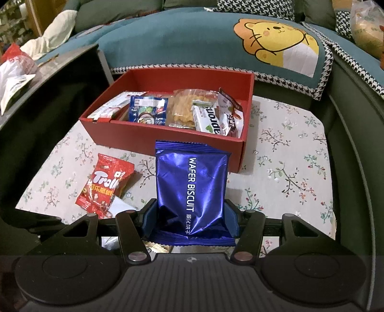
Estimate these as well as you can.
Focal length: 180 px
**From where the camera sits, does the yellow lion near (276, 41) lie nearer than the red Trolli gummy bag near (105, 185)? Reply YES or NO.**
NO

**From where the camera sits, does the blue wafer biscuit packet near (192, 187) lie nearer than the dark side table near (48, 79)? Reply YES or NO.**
YES

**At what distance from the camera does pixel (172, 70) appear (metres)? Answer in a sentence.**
Pixel (172, 70) sits 0.349 metres from the camera.

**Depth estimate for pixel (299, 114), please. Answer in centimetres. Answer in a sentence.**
The z-distance from the camera to pixel (299, 114) is 32.9 centimetres.

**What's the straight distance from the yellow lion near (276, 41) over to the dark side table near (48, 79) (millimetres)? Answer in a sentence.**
The actual distance between the yellow lion near (276, 41) and the dark side table near (48, 79) is close to 593 millimetres.

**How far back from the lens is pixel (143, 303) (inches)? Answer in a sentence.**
The depth of pixel (143, 303) is 1.3 inches.

